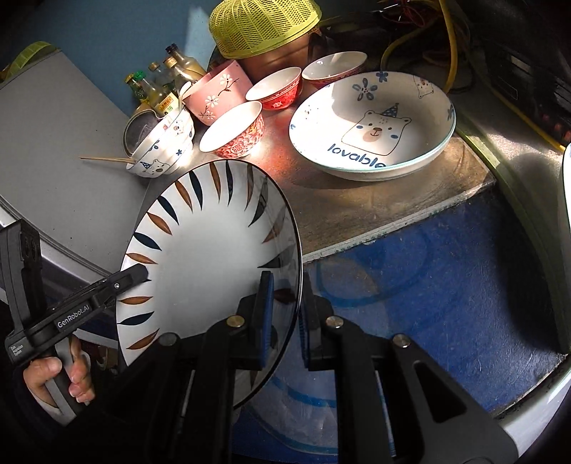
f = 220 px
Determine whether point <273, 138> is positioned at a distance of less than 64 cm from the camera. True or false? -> true
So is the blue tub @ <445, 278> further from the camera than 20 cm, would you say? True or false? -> false
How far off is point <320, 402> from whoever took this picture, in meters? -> 0.127 m
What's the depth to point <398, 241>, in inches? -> 6.5 in
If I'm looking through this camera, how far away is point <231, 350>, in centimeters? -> 6.7 cm
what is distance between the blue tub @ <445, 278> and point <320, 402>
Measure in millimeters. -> 135 mm
